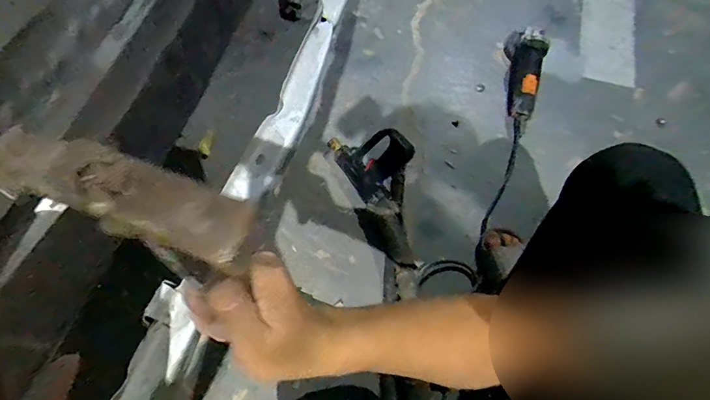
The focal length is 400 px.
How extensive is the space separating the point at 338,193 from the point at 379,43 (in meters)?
0.425

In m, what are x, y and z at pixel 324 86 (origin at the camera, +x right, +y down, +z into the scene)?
(-0.072, -0.264, 0.927)

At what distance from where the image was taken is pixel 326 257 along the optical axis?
0.807m

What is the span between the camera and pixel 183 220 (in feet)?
0.408

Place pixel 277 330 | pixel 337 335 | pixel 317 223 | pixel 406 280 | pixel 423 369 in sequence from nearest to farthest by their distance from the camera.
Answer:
1. pixel 277 330
2. pixel 337 335
3. pixel 423 369
4. pixel 406 280
5. pixel 317 223

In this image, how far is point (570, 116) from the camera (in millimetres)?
874

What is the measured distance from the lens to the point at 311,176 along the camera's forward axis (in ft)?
2.838

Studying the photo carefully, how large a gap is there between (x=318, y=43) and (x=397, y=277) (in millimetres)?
472

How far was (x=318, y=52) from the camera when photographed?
0.401m

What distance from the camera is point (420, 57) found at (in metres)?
0.985

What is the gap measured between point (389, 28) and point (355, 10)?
0.098 m

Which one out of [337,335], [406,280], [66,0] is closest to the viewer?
[66,0]

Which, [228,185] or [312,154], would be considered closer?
[228,185]

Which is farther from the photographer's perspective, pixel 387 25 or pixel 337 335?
pixel 387 25

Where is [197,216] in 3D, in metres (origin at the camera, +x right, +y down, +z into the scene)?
(-0.049, 0.005, 0.125)

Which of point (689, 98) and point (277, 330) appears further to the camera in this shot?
point (689, 98)

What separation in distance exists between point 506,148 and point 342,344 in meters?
0.736

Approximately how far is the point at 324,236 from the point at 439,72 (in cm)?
48.9

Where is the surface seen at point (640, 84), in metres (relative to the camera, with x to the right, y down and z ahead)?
(0.729, -0.295, 1.020)

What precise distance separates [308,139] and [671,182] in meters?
0.649

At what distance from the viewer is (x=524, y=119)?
0.901m

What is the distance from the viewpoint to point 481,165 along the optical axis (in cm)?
90.9

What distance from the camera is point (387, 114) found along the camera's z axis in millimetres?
919
